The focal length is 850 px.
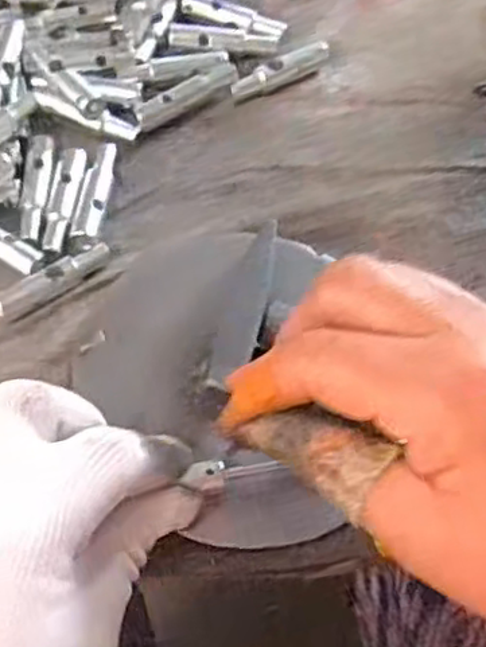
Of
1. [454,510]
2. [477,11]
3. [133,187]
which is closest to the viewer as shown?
[454,510]

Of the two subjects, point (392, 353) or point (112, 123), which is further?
point (112, 123)

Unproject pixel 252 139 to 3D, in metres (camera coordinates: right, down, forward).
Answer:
(0.003, -0.082, 0.387)

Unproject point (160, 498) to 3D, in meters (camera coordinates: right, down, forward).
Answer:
(-0.027, 0.058, 0.277)

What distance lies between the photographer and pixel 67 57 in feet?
1.281

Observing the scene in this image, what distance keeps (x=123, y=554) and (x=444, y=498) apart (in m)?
0.101

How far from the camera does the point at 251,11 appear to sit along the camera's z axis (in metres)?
0.416

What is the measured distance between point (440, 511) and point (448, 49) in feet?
0.868

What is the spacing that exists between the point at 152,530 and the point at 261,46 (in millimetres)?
244

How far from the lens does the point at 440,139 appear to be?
397 millimetres

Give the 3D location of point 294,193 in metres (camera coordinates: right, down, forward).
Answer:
(0.021, -0.056, 0.375)

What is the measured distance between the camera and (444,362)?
0.230 metres

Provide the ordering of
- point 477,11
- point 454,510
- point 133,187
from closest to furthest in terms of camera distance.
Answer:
point 454,510 → point 133,187 → point 477,11

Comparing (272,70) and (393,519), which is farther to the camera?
(272,70)

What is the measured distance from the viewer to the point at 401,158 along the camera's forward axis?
388 millimetres

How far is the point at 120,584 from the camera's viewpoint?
262 mm

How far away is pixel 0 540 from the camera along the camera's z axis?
23.3 cm

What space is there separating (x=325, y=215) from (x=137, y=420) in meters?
0.126

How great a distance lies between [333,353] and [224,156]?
16.3cm

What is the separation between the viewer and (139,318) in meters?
0.334

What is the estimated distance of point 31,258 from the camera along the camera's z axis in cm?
34.0

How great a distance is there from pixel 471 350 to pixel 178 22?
0.249 m
